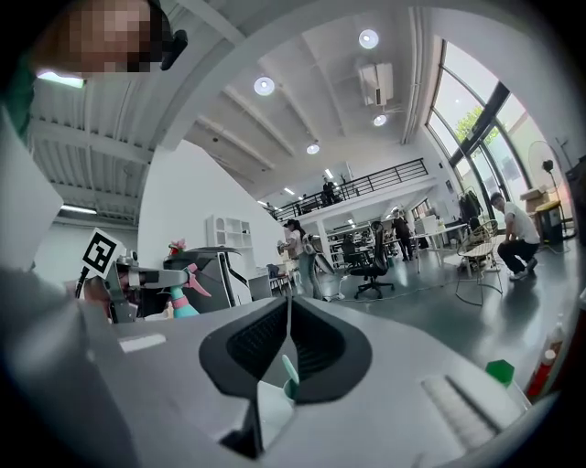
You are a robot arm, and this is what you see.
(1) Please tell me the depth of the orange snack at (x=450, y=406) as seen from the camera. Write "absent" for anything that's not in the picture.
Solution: absent
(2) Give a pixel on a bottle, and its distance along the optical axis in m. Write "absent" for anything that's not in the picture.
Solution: (x=179, y=303), 0.19 m
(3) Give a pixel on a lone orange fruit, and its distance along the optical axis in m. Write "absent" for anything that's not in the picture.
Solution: absent
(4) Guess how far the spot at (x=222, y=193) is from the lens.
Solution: Maybe 2.82 m.
